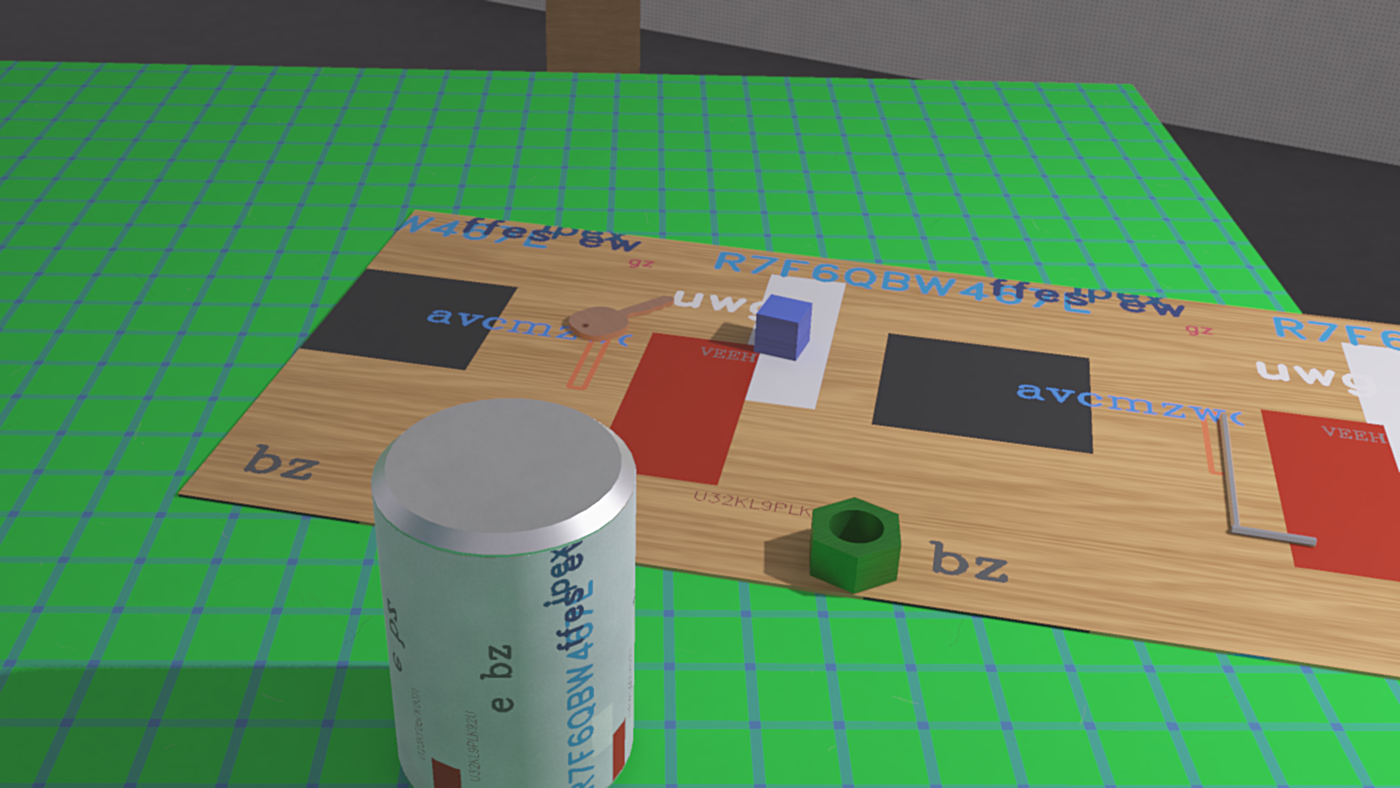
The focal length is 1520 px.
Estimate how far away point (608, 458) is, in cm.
42.9
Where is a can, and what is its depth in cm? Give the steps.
Pixel: (509, 595)
Edge pixels: (382, 593), (634, 593)
Size in the image = 634 − 382 = 252 px
True size ≈ 7.1 cm
Distance from the camera = focal length × true size ÷ size in the image = 1520 × 7.1 ÷ 252 = 42.8 cm
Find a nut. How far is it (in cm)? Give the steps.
Pixel: (854, 545)
Edge pixels: (810, 541), (900, 549)
Size in the image = √((900 − 810)² + (549 − 541)²) = 90 px
True size ≈ 3.2 cm
Distance from the camera = focal length × true size ÷ size in the image = 1520 × 3.2 ÷ 90 = 54.0 cm
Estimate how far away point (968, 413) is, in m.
0.656
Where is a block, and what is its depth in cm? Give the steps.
Pixel: (783, 327)
Edge pixels: (776, 356), (789, 298)
Size in the image = √((789 − 776)² + (356 − 298)²) = 59 px
True size ≈ 2.7 cm
Distance from the camera = focal length × true size ÷ size in the image = 1520 × 2.7 ÷ 59 = 69.6 cm
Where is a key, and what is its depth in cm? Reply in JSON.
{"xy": [612, 319], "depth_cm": 70.9}
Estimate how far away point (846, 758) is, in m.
0.484
